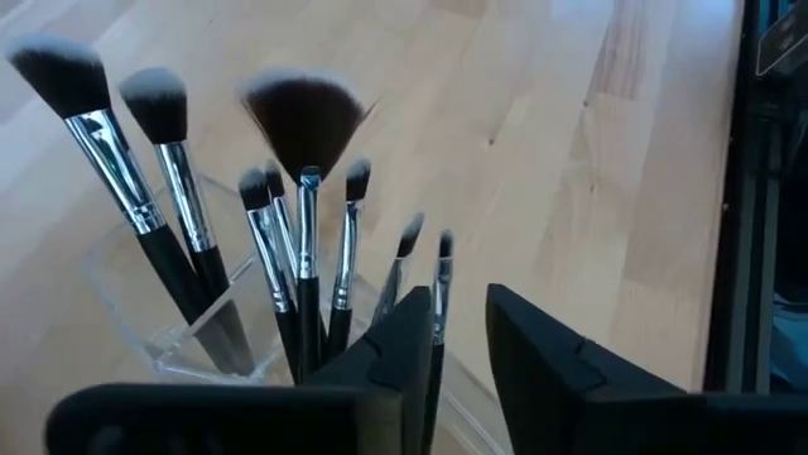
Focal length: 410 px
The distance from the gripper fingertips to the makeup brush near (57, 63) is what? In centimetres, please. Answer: I'd put it at 14.6 centimetres.
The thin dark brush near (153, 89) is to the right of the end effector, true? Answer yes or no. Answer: No
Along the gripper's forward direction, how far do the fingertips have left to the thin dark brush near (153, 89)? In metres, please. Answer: 0.058 metres along the approach axis.
